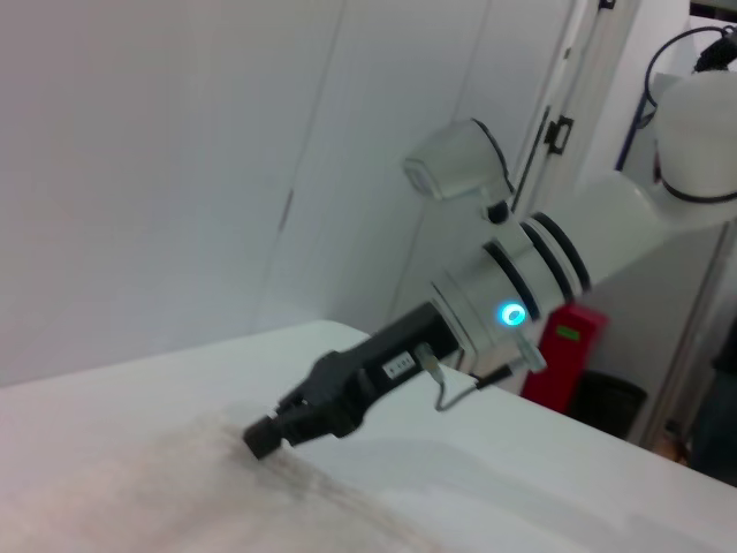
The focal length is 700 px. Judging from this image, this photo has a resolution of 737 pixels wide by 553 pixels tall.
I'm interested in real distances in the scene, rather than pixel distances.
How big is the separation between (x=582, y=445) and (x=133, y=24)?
0.55 metres

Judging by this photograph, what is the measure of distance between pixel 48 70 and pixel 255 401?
0.29 m

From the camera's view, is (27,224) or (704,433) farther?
(704,433)

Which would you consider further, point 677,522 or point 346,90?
point 346,90

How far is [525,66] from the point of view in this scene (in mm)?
1252

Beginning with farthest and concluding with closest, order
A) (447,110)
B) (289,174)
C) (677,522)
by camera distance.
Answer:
(447,110) → (289,174) → (677,522)

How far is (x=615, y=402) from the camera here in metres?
3.04

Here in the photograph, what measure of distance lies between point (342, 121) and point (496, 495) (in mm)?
415

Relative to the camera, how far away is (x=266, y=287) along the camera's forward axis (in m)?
0.74

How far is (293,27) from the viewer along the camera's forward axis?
24.12 inches

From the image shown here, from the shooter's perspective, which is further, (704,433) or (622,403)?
(622,403)

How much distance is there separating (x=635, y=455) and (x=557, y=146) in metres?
1.75

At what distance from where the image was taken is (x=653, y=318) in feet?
10.16

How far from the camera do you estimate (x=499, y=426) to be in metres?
0.69

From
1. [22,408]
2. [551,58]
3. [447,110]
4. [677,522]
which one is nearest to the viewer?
[22,408]

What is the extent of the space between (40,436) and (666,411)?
3.13 m

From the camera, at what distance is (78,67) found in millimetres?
438

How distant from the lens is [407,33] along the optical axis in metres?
0.81

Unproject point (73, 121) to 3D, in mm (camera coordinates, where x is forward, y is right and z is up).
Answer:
(449, -182, 100)

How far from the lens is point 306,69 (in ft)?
2.15

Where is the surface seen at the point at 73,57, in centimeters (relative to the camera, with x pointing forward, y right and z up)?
(43.2, -17.5, 13.6)

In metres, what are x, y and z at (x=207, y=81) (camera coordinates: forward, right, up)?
(0.543, -0.118, 0.153)

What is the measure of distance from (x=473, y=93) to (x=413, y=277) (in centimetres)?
29.5
